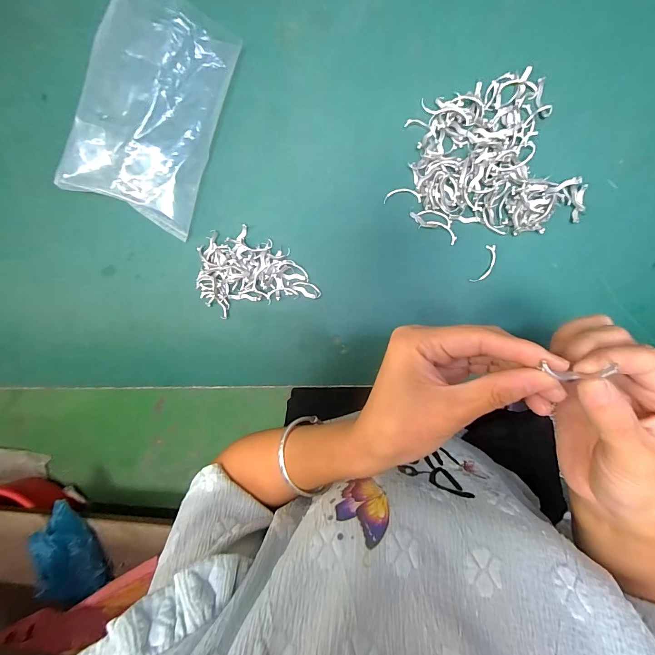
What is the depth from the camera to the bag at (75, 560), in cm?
93.3
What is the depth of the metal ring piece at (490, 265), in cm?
31.0
